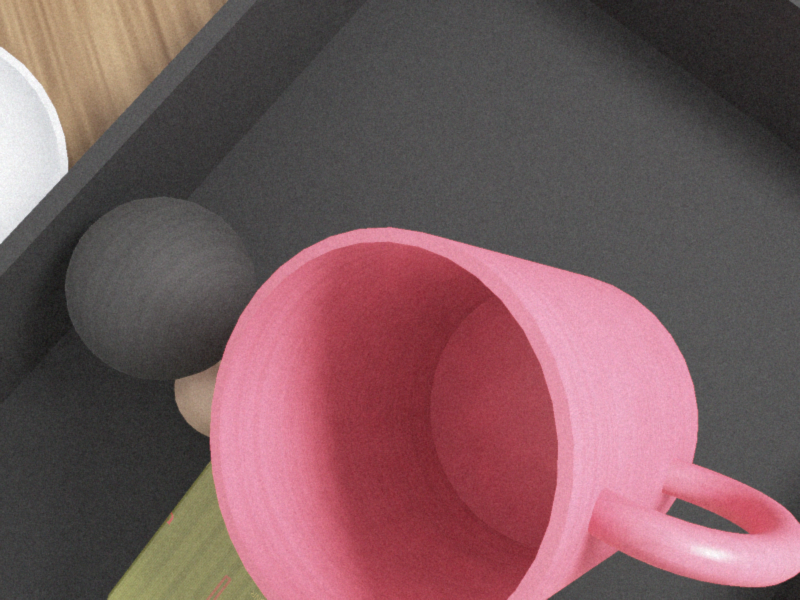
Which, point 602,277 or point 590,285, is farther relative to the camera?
point 602,277

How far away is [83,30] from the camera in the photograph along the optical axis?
0.362 metres

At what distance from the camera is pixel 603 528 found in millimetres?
158

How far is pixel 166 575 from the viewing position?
0.801ft

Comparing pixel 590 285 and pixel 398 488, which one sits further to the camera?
pixel 398 488

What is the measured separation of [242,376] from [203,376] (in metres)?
0.101

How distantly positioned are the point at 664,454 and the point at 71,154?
10.84 inches

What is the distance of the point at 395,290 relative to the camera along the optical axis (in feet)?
0.737

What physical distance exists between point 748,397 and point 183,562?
0.227 metres

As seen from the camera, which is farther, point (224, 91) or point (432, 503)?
point (224, 91)

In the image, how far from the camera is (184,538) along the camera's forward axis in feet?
0.795

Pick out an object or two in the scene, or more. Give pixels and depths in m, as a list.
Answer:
- ball (159, 287): 0.249 m

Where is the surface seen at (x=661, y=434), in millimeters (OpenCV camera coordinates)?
(65, 34, 202)

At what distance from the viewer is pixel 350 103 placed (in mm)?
352

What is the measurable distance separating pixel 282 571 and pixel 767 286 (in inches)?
9.59

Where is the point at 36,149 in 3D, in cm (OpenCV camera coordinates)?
(-15.2, -6.3, 34.0)

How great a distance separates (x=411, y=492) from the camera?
0.830 feet

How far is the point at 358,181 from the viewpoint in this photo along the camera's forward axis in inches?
13.62
